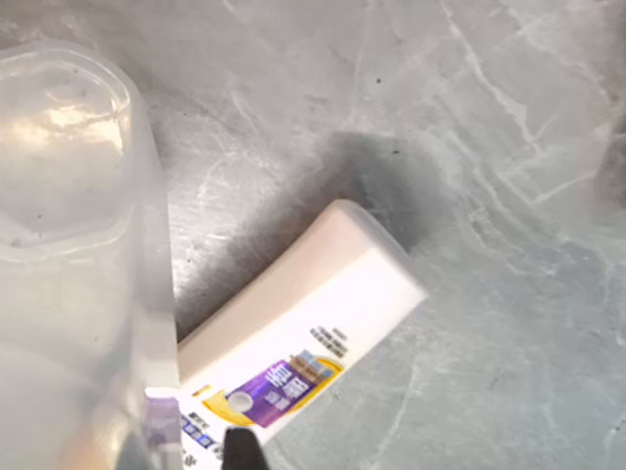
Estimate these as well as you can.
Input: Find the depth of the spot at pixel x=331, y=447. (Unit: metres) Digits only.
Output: 0.233
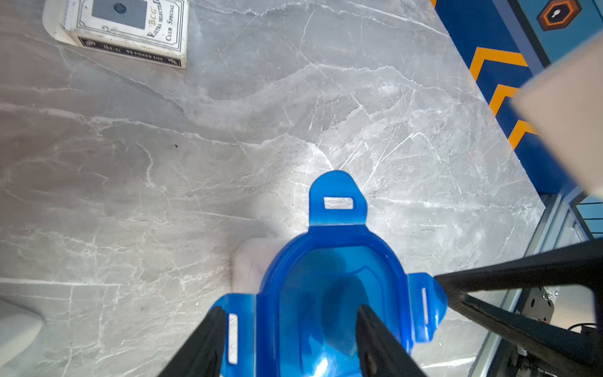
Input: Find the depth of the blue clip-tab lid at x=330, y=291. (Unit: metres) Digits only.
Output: 0.106
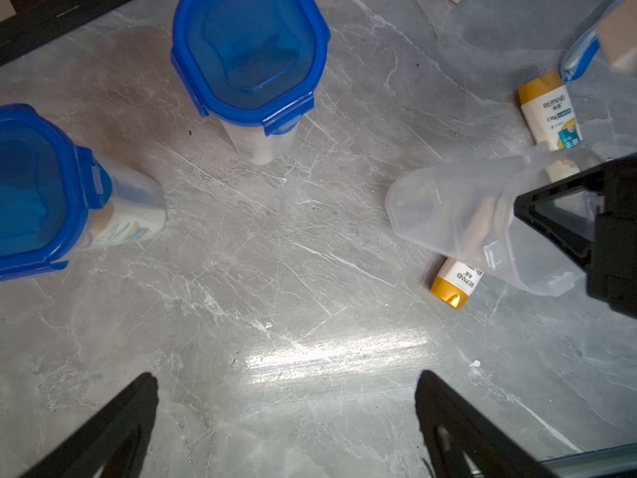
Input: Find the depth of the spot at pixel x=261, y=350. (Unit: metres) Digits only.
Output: 0.294
